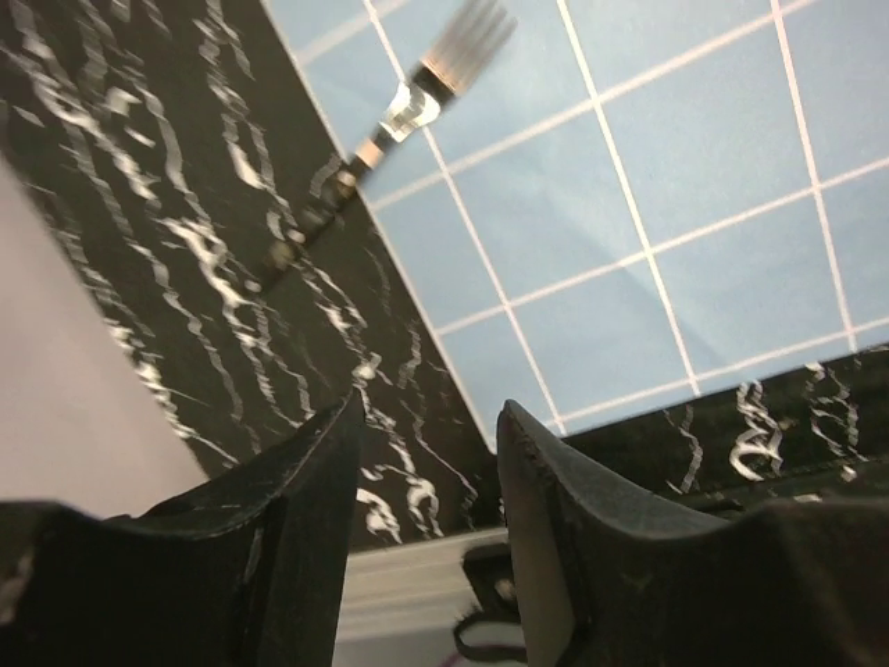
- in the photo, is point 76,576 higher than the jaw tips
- no
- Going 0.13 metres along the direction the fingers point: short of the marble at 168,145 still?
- yes
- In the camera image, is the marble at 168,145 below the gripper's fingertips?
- no
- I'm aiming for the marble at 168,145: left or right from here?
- left
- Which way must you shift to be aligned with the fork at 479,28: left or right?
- right
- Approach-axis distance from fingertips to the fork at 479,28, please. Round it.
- 0.20 metres
